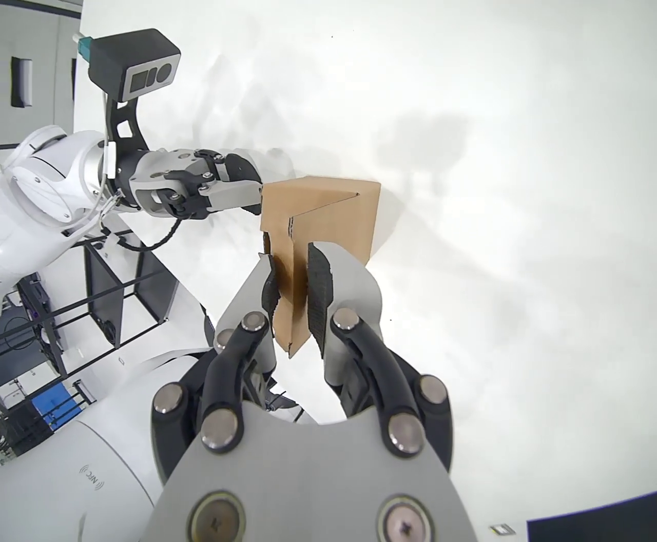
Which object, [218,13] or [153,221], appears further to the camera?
[153,221]

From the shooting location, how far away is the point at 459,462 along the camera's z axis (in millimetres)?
304

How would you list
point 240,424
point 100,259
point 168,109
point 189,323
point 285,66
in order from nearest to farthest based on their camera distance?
point 240,424 < point 285,66 < point 168,109 < point 100,259 < point 189,323

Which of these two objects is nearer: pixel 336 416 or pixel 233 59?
pixel 233 59

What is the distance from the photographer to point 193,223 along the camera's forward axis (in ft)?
1.229

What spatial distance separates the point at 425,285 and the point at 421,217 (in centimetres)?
7.0

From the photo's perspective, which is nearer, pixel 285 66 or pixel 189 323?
pixel 285 66

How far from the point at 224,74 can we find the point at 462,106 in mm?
249

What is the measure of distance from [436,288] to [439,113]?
157mm

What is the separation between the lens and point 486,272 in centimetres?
21.7

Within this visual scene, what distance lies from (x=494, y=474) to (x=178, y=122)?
0.620 metres

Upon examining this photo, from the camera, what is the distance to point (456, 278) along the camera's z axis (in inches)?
9.12

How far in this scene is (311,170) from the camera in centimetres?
26.1

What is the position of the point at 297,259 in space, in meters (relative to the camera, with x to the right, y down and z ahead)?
(-0.010, 0.001, 0.112)

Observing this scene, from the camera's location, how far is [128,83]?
17.5 cm

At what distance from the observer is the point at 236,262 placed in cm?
36.2

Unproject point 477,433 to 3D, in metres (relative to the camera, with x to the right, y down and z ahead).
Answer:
(0.190, 0.213, 0.277)

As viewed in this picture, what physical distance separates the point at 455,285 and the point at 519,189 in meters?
0.098

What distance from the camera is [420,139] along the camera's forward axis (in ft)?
0.676

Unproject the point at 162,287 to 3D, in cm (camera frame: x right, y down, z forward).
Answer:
(-109.8, 20.6, 169.0)

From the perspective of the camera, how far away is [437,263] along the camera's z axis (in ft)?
0.770

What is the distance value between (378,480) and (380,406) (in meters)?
0.016

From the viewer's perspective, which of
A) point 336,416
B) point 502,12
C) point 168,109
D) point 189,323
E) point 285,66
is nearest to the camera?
point 502,12
